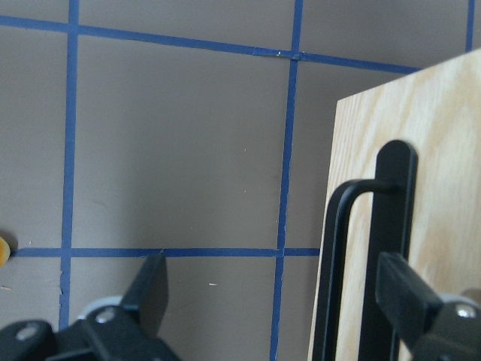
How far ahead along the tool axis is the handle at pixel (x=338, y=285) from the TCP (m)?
~0.017 meters
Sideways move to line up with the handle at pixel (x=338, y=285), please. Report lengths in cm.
Right by 3.5 centimeters
